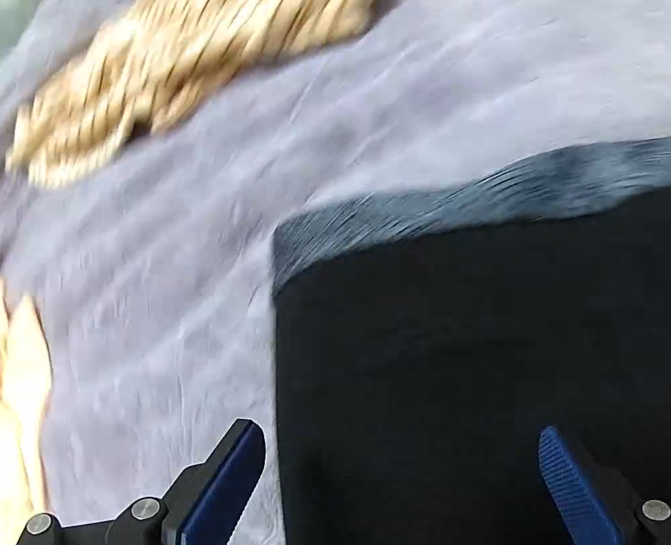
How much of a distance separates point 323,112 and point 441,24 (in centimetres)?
13.1

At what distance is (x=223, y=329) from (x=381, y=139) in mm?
157

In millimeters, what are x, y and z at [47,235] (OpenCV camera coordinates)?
(-325, -49, 379)

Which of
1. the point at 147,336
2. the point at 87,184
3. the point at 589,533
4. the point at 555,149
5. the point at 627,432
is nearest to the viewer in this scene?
the point at 589,533

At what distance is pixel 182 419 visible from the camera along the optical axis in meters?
0.239

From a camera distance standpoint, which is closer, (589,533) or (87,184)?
(589,533)

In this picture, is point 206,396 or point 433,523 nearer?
point 433,523

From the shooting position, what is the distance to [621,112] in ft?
0.655

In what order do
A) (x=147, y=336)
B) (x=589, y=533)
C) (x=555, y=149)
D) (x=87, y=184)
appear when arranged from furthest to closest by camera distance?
(x=87, y=184), (x=147, y=336), (x=555, y=149), (x=589, y=533)

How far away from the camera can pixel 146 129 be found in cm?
37.4

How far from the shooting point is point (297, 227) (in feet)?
0.829

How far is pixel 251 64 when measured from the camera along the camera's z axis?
34.6 centimetres

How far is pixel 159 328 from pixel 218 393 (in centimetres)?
7.4

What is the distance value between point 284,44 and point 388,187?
184mm

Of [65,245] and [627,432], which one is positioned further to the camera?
[65,245]

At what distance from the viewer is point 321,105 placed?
28.9 centimetres

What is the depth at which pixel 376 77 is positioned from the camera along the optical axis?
28.3cm

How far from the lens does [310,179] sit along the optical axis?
265 mm

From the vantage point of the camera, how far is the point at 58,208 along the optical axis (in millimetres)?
391

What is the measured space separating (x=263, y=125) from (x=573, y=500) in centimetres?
30.6

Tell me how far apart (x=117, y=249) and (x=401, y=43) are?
286 mm

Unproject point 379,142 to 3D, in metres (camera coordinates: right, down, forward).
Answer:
(0.027, -0.084, 0.255)

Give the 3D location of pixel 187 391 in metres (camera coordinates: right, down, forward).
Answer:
(-0.097, 0.073, 0.246)
